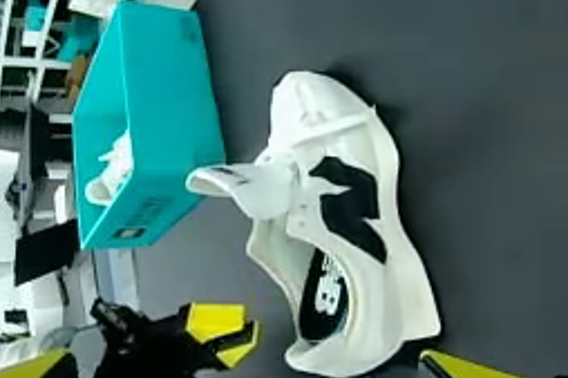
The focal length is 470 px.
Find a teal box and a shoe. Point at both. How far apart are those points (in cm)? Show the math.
Teal box: at (148, 83), depth: about 64.0 cm
Shoe: at (316, 195), depth: about 37.4 cm
Offset across the image: about 24.8 cm
Depth offset = 64.0 - 37.4 = 26.6 cm
Distance = sqrt(offset across the image^2 + depth offset^2) = sqrt(24.8^2 + 26.6^2) = 36.4 cm
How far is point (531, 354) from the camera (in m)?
0.28
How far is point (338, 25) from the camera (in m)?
0.46
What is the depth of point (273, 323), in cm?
56.0
